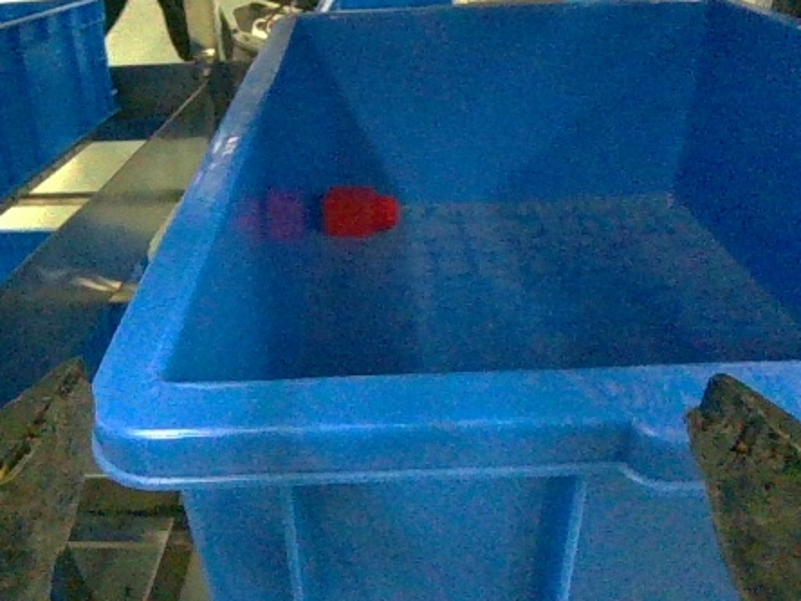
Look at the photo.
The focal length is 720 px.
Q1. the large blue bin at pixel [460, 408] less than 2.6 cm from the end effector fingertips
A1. no

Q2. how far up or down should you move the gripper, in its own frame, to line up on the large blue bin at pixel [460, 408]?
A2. 4.2 cm down

